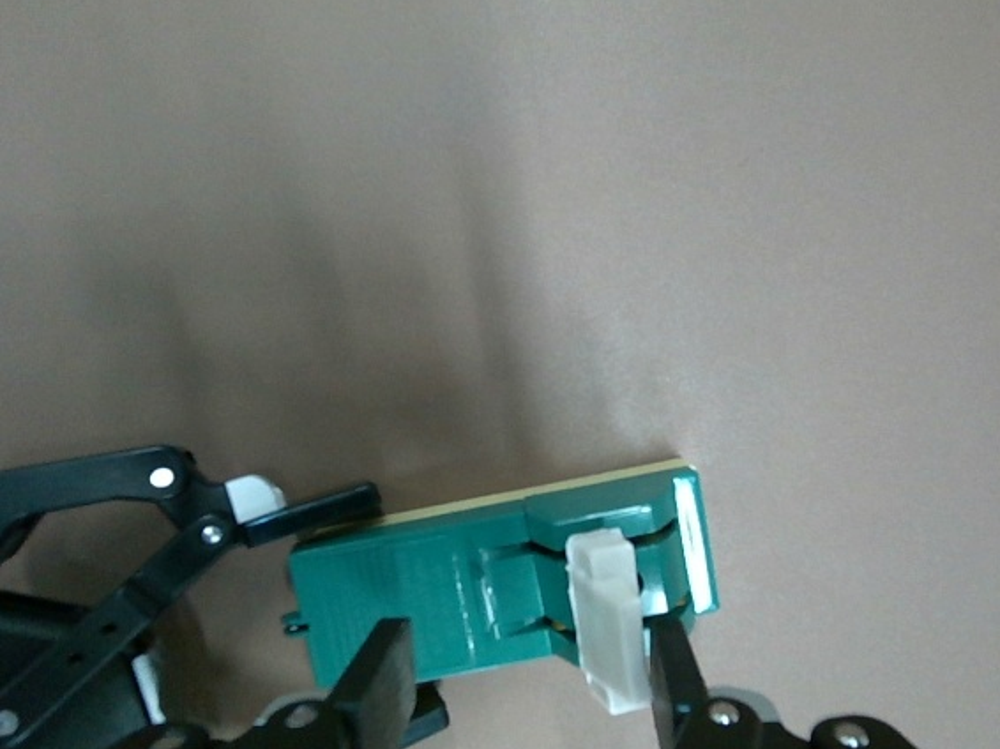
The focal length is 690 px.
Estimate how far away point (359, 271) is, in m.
0.214
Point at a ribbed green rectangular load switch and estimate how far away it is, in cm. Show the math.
Position in the image: (472, 571)
Opposite edges: (289, 627), (707, 545)
Size in the image = √((707 - 289)² + (627 - 545)²) = 426 px
Physical size ≈ 12.3 cm
Depth = focal length × physical size / size in the image = 690 × 12.3 / 426 = 19.9 cm
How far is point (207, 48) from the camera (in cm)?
20.4
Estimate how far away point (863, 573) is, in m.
0.236
